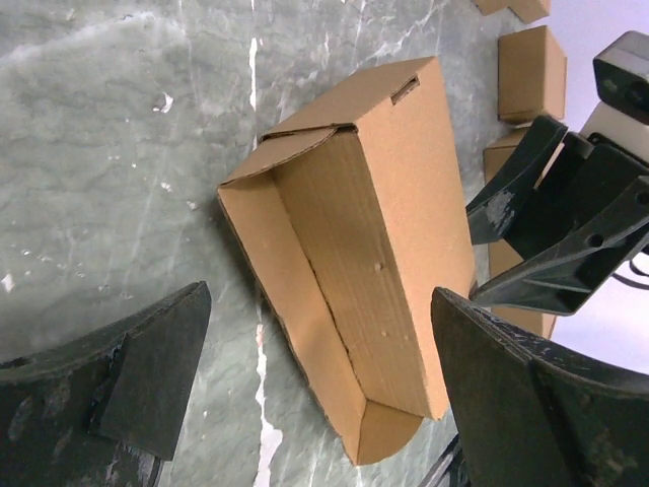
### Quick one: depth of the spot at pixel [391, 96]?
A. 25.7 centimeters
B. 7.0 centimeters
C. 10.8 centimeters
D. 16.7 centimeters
D. 16.7 centimeters

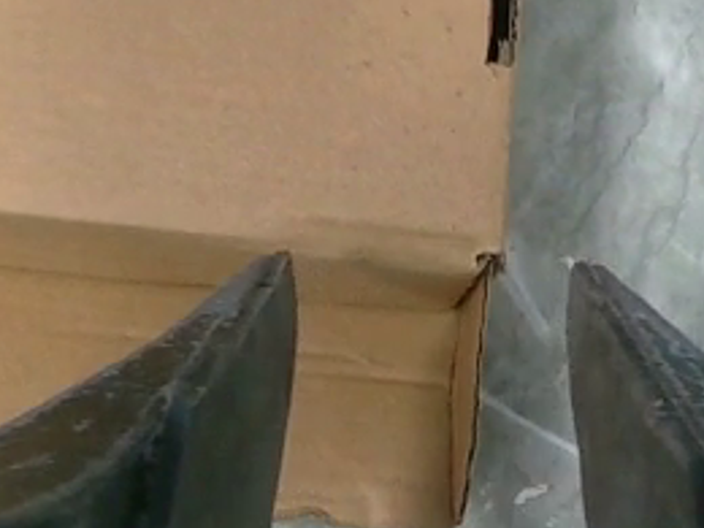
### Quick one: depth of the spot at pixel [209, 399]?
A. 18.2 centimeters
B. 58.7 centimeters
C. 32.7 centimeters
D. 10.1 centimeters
D. 10.1 centimeters

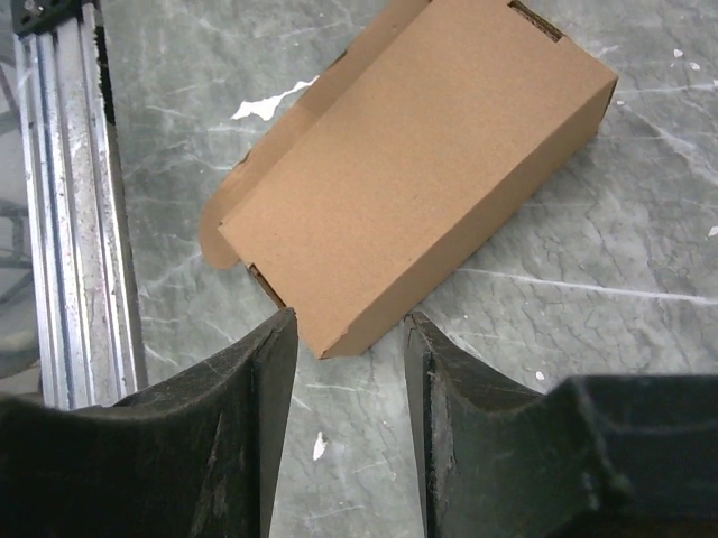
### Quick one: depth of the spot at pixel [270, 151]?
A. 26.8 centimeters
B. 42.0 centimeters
A. 26.8 centimeters

